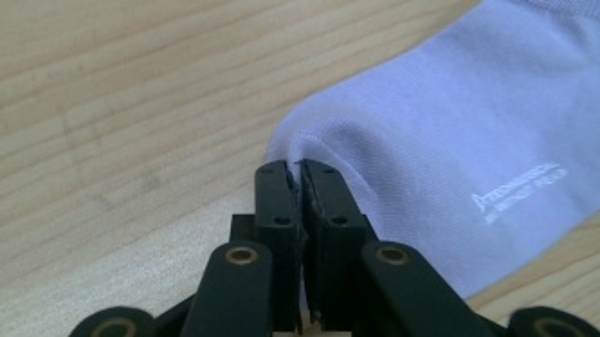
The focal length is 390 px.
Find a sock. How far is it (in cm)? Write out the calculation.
Pixel: (474, 136)
Endpoints: (434, 37), (555, 240)
Apparent size = √((555 - 434)² + (240 - 37)²) = 236 px
True size ≈ 7.9 cm
Depth = focal length × true size / apparent size = 390 × 7.9 / 236 = 13.1 cm
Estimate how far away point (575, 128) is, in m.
0.13
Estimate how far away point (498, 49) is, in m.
0.14
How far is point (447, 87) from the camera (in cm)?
13.3
